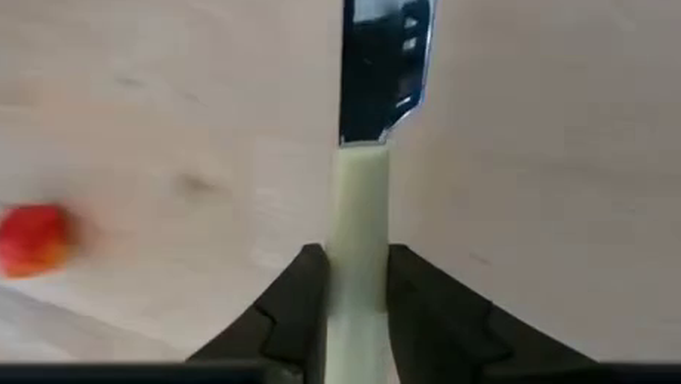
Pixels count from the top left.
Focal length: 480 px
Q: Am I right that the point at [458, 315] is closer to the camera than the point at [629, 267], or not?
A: yes
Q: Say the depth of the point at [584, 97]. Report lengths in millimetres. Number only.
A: 112
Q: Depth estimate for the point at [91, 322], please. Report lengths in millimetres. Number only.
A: 208
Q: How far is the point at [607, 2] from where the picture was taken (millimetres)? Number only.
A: 105
